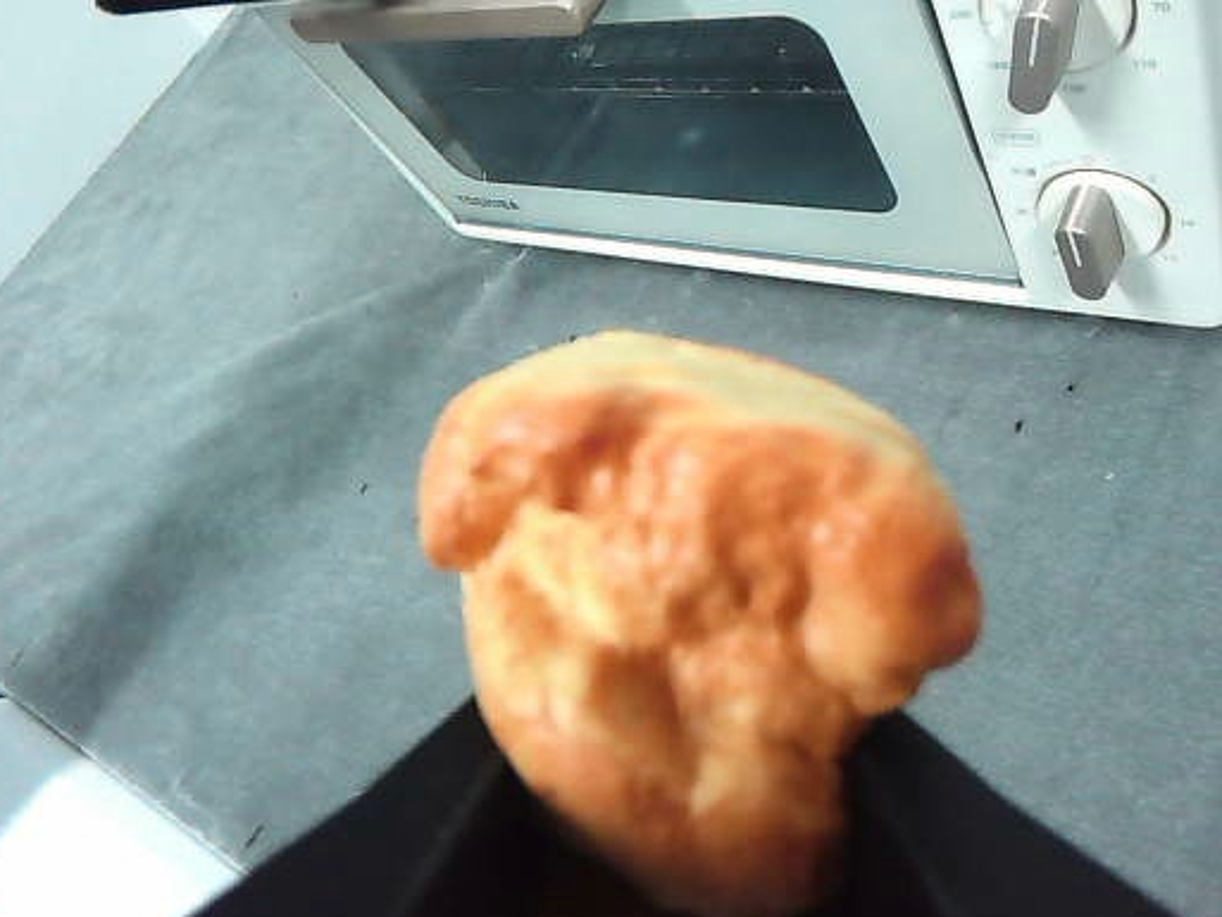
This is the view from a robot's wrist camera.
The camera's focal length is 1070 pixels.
Prompt: What's the actual width across the bread at (689,613), in inches? Tell me briefly.
Response: Approximately 1.7 inches.

Prompt: Depth of the bread at (689,613) from the viewer, in inches? Tell me briefly.
Response: 3.3 inches from the camera.

